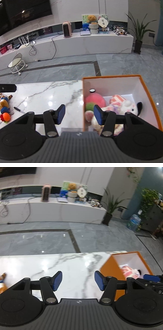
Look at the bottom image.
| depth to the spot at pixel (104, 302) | 59 millimetres |
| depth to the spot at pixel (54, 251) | 946 millimetres |
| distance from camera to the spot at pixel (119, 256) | 385 millimetres |
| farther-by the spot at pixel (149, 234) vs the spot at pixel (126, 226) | 405 millimetres |
